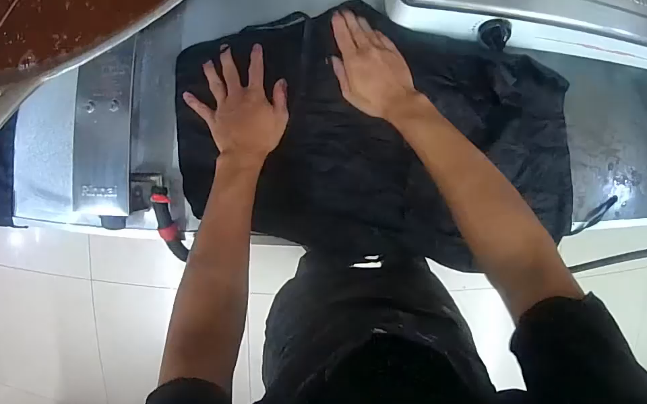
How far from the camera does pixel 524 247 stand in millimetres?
342

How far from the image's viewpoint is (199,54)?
52.7cm

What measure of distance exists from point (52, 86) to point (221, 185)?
0.341 m

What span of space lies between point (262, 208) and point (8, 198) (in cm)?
41.9

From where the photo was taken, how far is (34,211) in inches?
20.48

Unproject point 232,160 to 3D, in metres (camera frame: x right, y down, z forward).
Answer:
(-0.104, -0.046, 0.465)

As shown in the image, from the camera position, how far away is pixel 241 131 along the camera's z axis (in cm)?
47.9

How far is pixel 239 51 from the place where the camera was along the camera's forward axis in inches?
20.42

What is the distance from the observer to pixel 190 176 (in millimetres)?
522

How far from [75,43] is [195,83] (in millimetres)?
260

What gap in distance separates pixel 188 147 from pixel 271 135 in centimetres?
12.2

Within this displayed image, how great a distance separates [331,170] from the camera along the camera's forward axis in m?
0.535

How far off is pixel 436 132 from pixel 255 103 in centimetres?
21.9

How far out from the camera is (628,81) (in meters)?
0.566

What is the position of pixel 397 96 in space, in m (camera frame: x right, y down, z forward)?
(0.084, -0.119, 0.455)

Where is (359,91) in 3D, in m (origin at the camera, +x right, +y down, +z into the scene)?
(0.043, -0.129, 0.476)

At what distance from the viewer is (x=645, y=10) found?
441mm
